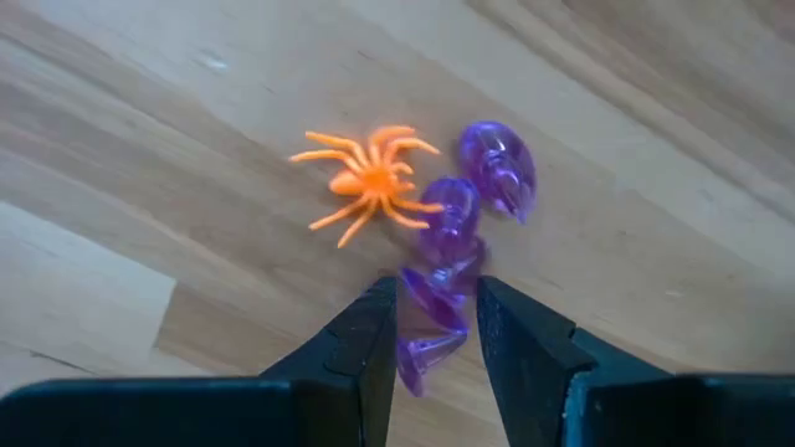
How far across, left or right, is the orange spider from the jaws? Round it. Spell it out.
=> Left two centimetres
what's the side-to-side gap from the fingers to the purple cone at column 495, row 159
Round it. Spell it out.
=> Right one centimetre
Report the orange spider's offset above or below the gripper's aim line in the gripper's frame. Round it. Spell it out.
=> Up three centimetres
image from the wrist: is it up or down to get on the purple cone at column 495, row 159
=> Up
